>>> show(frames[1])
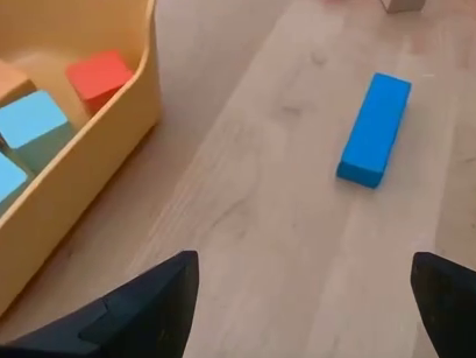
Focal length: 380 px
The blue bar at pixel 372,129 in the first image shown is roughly 2.5 cm across.
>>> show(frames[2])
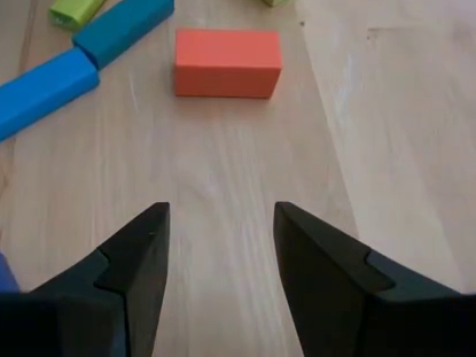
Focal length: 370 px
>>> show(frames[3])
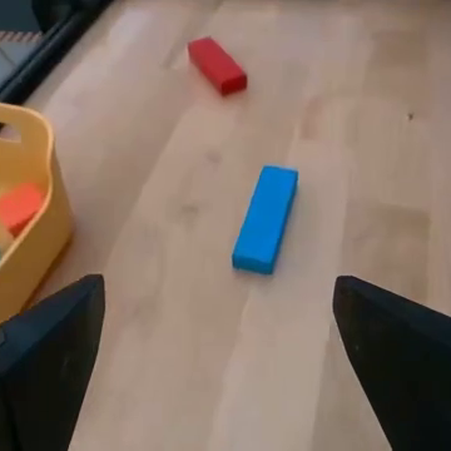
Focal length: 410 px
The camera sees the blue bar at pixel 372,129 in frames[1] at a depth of 21.5 cm.
